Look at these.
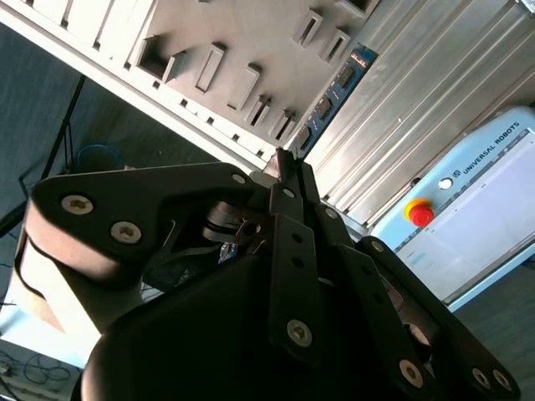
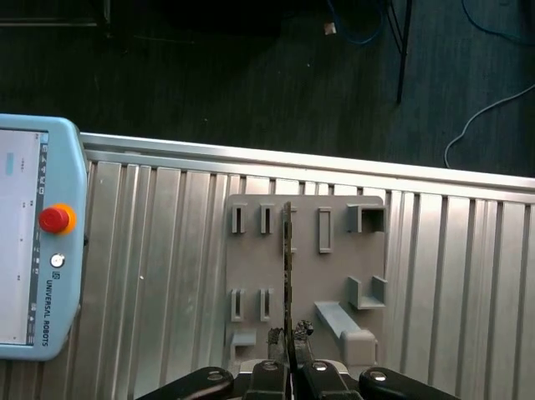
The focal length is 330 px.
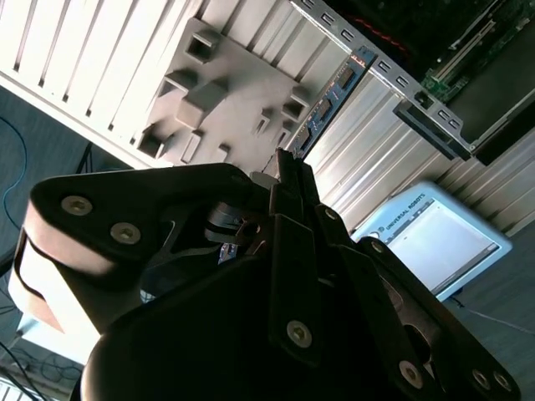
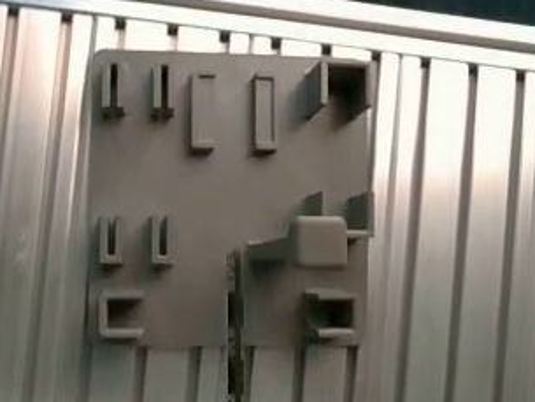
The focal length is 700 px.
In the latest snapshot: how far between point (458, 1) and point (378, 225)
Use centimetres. ~108 cm
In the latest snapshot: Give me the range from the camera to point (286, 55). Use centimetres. ~55 cm
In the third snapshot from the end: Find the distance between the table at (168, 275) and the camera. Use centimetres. ~44 cm
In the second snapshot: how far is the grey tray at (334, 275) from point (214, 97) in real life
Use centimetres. ~100 cm
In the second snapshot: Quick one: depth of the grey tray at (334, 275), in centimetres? ~44 cm
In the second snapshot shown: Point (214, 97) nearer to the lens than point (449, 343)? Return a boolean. false
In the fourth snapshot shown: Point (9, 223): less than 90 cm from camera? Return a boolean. true
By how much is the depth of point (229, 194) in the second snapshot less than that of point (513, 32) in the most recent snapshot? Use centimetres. 15 cm
